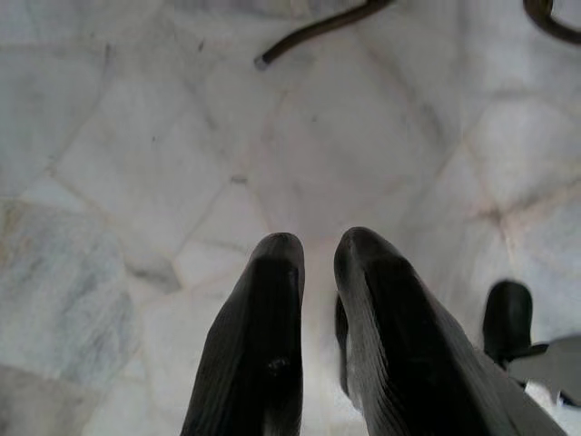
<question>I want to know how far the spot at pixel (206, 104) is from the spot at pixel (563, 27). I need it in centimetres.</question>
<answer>61.1cm</answer>
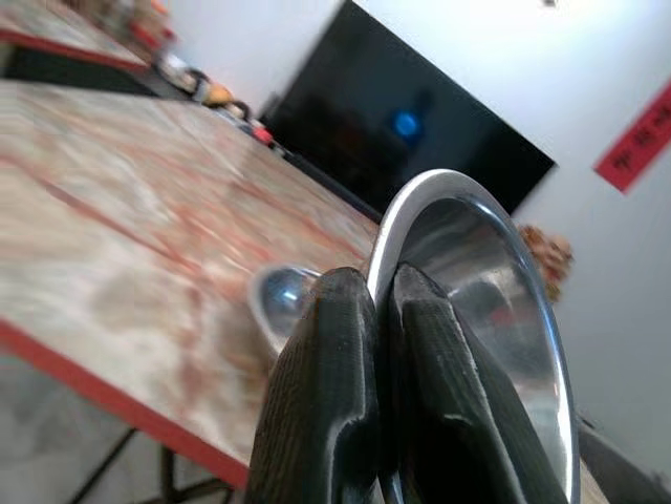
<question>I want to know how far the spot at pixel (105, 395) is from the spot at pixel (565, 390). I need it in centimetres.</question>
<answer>22.6cm</answer>
